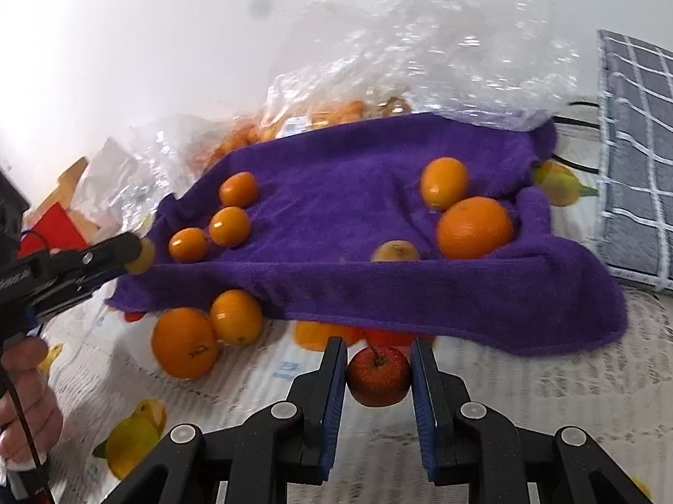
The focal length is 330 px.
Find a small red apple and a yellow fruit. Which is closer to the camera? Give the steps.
Small red apple: pixel (379, 371), depth ≈ 10.9 cm
Yellow fruit: pixel (445, 179), depth ≈ 21.0 cm
Comparison: 10.9 < 21.0
Closer: small red apple
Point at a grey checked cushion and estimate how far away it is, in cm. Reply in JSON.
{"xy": [643, 233], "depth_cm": 13.6}
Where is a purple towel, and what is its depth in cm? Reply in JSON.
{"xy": [340, 191], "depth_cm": 28.1}
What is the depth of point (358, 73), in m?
0.380
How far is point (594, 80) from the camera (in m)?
0.352
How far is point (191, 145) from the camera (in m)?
0.408
